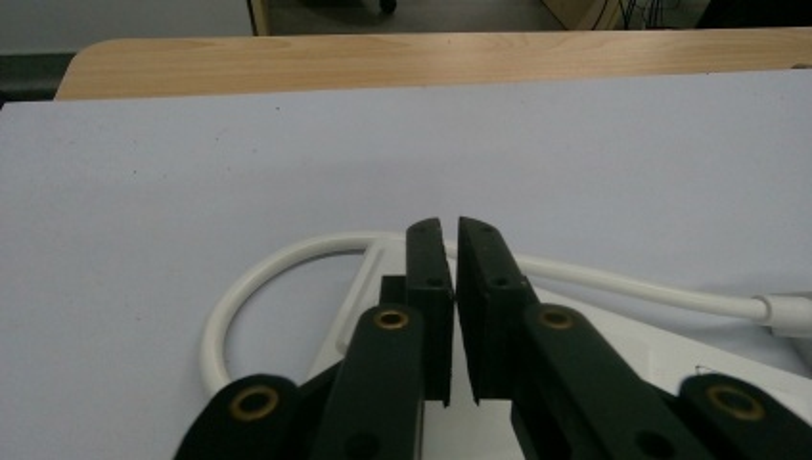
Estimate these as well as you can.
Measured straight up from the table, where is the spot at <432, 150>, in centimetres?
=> 0.0
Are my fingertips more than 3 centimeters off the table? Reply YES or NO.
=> YES
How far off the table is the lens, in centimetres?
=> 13.7
